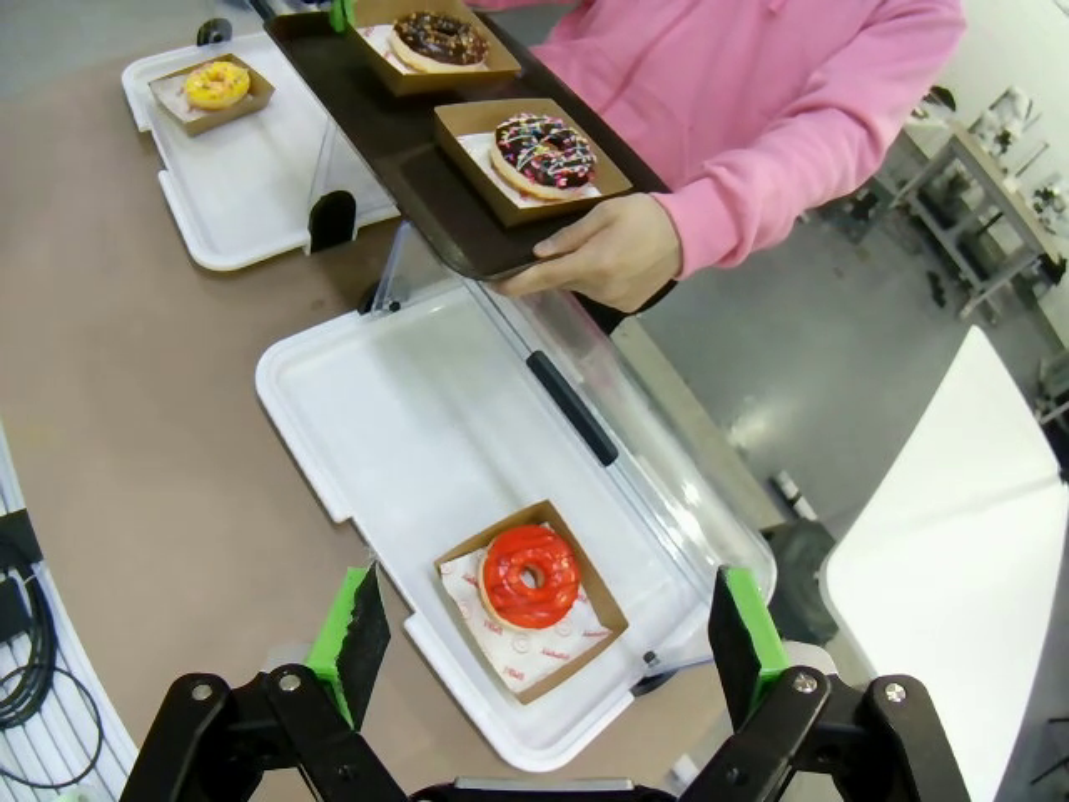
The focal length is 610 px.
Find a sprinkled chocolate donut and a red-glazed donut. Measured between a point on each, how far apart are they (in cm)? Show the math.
Sprinkled chocolate donut: pixel (440, 37), depth: about 48.2 cm
Red-glazed donut: pixel (537, 552), depth: about 52.4 cm
Gap across the image: about 47.9 cm
Depth gap = 52.4 - 48.2 = 4.2 cm
Distance = sqrt(gap across the image^2 + depth gap^2) = sqrt(47.9^2 + 4.2^2) = 48.1 cm
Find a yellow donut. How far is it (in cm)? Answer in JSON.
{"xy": [217, 84], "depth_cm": 64.5}
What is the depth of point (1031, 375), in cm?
387.7
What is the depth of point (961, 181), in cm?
415.4
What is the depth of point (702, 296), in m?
2.36
